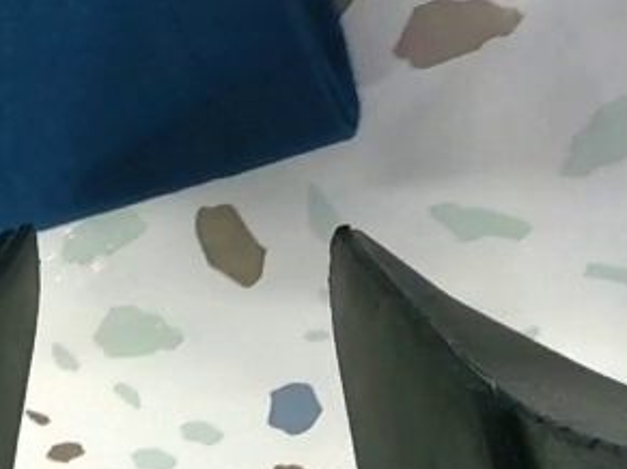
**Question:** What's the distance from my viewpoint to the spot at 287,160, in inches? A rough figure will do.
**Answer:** 6 in

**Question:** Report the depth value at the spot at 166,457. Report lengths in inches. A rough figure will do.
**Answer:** 8 in

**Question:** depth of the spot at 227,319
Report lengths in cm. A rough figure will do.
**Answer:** 19 cm

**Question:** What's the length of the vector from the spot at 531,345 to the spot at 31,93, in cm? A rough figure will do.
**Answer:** 10 cm

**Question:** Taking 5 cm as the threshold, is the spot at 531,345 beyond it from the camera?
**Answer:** yes

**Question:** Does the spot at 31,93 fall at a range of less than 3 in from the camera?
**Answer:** no

